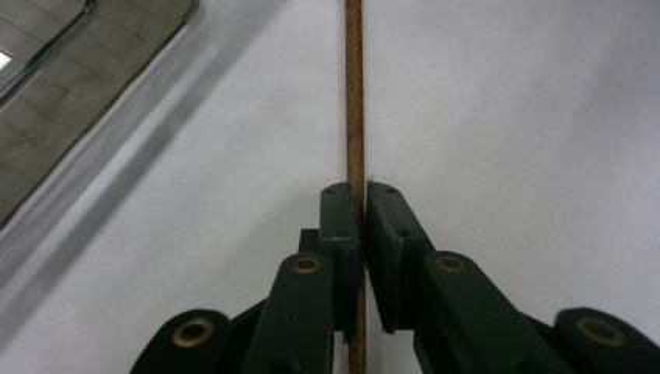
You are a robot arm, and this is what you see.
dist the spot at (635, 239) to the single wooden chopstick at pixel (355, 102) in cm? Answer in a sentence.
The distance from the spot at (635, 239) to the single wooden chopstick at pixel (355, 102) is 10.7 centimeters.

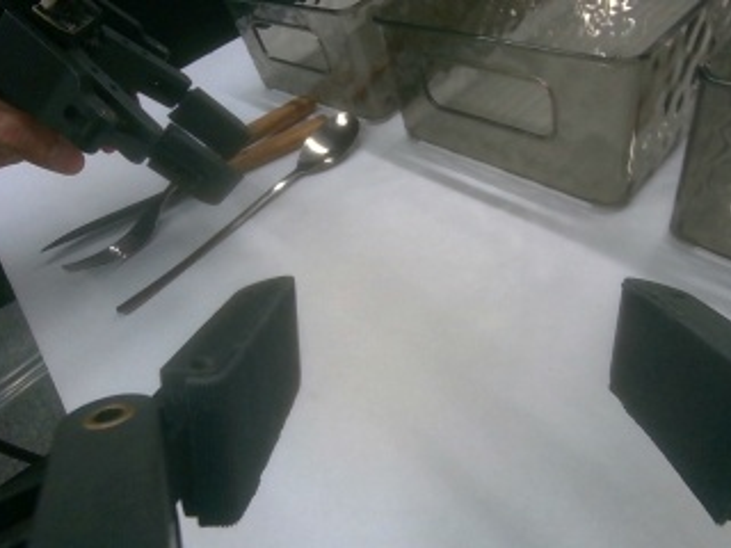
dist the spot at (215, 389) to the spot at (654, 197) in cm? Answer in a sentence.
The distance from the spot at (215, 389) to the spot at (654, 197) is 23.3 centimeters.

